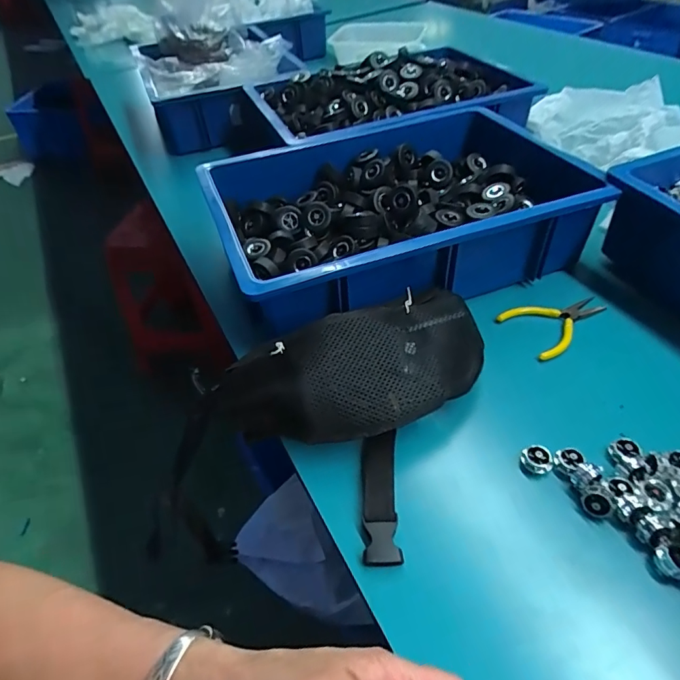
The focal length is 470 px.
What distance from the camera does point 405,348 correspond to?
1.449ft

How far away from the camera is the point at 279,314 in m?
0.50

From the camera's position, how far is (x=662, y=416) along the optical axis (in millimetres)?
497

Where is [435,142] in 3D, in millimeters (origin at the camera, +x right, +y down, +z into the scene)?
(149, -307, 739)

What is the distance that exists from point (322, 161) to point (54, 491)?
115.6 cm

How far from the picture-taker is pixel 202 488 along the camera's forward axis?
1.21m

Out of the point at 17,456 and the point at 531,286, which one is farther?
the point at 17,456

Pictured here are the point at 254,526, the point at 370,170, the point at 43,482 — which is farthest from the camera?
the point at 43,482

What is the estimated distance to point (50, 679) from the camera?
0.25 meters

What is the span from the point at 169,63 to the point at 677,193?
979mm

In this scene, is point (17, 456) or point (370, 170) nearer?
point (370, 170)

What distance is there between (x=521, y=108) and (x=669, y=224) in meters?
0.39

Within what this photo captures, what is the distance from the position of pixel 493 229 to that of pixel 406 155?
0.25m

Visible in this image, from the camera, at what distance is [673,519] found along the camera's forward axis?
1.180 ft

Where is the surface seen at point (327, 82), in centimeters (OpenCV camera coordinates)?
(-2.1, -44.4, 81.6)

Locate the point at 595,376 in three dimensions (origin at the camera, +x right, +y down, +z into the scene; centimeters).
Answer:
(28.1, 4.0, 52.1)

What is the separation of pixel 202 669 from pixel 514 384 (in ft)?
1.33

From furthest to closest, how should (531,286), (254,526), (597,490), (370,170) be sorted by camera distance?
(254,526) → (370,170) → (531,286) → (597,490)

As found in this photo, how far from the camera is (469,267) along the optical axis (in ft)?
2.00

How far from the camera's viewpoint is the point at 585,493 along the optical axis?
38.3 centimetres

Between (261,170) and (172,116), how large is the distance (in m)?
0.34

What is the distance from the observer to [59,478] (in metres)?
1.29

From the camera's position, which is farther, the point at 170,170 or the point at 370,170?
the point at 170,170
